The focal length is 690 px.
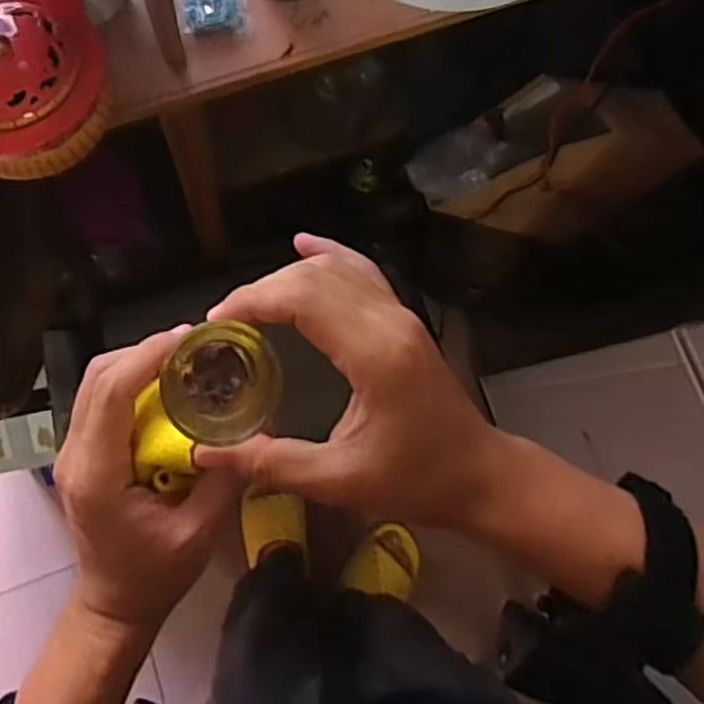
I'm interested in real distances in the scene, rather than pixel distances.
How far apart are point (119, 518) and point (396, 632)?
64.9 centimetres

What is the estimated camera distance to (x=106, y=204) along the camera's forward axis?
979 millimetres

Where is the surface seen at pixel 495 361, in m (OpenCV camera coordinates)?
(0.279, -0.003, 1.495)

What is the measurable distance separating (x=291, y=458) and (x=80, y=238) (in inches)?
32.18

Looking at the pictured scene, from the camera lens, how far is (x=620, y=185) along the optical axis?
117.3 cm

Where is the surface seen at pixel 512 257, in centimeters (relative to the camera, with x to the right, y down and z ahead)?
(28.5, -18.9, 130.7)

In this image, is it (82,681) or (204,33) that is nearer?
(82,681)

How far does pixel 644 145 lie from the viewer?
1.11 meters

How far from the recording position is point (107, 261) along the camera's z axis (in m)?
1.03

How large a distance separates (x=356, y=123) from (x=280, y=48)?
0.36 m

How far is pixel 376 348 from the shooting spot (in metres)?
0.29

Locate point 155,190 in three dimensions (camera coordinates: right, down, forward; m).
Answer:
(-0.297, -0.244, 0.984)

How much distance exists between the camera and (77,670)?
349 mm

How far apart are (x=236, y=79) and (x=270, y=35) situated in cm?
5.2

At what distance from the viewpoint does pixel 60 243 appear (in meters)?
0.98

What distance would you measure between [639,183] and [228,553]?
96.9 centimetres

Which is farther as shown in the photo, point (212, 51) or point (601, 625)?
point (212, 51)

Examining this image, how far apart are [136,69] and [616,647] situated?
19.94 inches

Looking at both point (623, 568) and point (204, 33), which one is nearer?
point (623, 568)

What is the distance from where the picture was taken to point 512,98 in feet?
3.16

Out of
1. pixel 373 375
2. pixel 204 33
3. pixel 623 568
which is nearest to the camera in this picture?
pixel 373 375

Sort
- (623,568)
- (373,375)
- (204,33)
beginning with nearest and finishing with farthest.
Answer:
(373,375), (623,568), (204,33)

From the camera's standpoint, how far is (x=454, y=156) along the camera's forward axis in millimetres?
946
